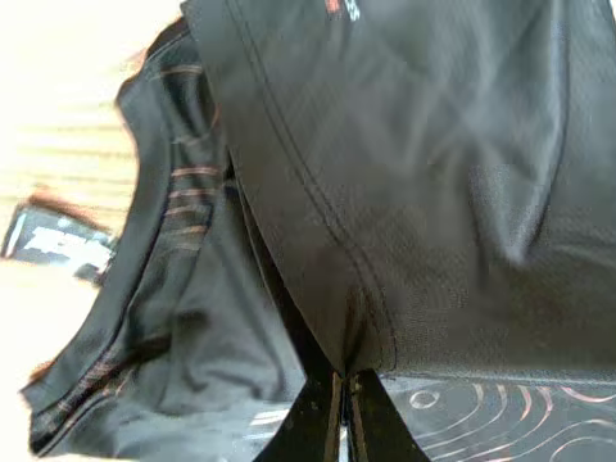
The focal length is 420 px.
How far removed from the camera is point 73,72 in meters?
0.178

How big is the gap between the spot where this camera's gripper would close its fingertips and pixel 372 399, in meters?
0.024

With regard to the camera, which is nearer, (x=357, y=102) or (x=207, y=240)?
(x=357, y=102)

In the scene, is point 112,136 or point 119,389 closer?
point 112,136

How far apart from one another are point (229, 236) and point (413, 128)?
0.097m

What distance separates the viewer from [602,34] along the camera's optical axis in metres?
0.165

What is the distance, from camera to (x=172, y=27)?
0.172m

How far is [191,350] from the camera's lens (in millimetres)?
211

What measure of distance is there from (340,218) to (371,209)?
14 mm

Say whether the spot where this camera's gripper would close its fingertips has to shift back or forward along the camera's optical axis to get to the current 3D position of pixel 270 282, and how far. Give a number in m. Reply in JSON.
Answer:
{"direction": "forward", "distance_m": 0.104}

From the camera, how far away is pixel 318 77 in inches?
6.83

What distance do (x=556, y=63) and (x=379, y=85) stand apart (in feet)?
0.249

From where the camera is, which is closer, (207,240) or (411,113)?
(411,113)

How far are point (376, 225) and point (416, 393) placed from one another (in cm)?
11.2

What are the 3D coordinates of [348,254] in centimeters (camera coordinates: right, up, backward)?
(1.9, -1.1, -18.9)

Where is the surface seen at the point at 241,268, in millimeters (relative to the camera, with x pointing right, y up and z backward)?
(-31, -18, -201)

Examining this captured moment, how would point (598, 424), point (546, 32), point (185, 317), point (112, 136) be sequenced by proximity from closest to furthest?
point (546, 32)
point (112, 136)
point (185, 317)
point (598, 424)

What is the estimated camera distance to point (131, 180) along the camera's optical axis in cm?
19.4

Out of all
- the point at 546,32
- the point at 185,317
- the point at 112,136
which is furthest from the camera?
the point at 185,317

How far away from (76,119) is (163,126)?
0.126 ft

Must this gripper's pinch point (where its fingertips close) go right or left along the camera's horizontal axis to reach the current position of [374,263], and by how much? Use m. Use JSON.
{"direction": "right", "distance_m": 0.022}

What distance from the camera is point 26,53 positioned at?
176 mm

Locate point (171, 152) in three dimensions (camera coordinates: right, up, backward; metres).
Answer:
(-0.058, 0.034, -0.183)

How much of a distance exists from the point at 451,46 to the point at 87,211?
17.6 cm

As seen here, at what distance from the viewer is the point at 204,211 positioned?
19.5 centimetres

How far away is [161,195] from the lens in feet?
0.623

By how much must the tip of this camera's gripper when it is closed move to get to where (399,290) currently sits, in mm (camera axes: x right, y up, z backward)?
(35, 6, -96)
